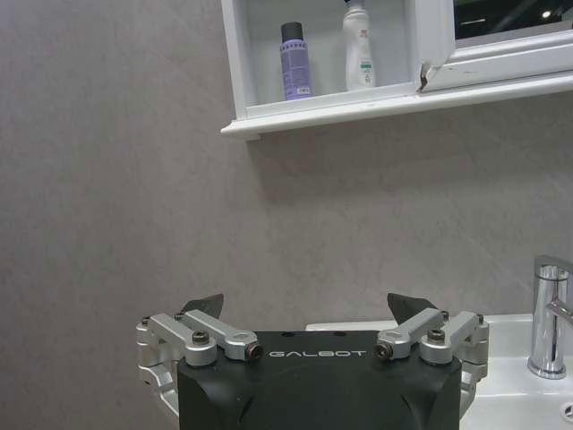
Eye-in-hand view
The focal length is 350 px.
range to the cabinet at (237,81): 0.54 metres
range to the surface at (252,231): 0.66 metres
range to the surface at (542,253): 0.59 metres
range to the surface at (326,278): 0.66 metres
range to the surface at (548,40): 0.43 metres
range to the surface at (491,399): 0.53 metres
